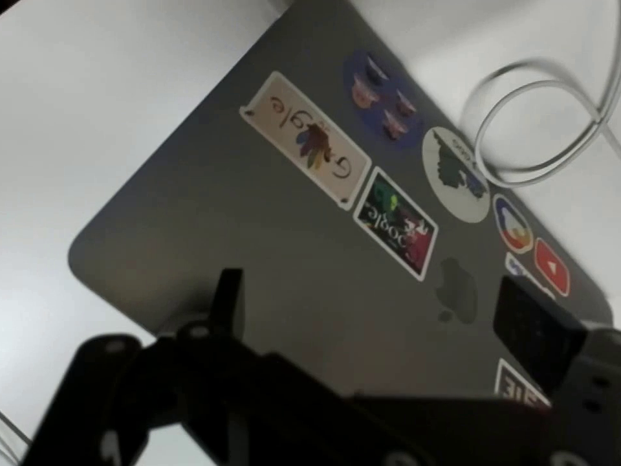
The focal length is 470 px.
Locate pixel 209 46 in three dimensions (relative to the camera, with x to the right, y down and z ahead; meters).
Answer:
(-0.061, -0.112, 0.283)

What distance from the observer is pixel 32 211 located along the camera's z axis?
33.3 centimetres

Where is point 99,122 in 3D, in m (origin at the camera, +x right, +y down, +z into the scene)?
(-0.138, -0.073, 0.304)

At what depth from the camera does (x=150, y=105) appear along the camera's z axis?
0.30 meters

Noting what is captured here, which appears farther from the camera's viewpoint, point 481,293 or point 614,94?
point 614,94

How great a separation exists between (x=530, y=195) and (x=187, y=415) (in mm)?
285

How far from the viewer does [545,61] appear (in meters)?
0.29

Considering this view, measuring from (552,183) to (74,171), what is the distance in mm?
321

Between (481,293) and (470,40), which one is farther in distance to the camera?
(470,40)

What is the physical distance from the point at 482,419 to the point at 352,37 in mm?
220

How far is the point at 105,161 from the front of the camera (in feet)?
1.03

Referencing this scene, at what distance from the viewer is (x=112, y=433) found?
0.08m

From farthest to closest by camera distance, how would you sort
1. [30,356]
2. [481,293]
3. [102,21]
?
[30,356] > [102,21] > [481,293]

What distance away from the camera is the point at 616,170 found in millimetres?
318

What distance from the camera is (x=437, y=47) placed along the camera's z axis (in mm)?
285

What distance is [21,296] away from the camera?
0.36m

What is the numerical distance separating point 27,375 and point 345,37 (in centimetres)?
38.0

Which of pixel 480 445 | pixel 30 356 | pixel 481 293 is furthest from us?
pixel 30 356

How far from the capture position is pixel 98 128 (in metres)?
0.31

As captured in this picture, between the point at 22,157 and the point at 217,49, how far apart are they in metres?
0.16

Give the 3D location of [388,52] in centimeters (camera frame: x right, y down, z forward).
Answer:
(4.5, -10.6, 28.2)

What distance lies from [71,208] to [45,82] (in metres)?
0.09
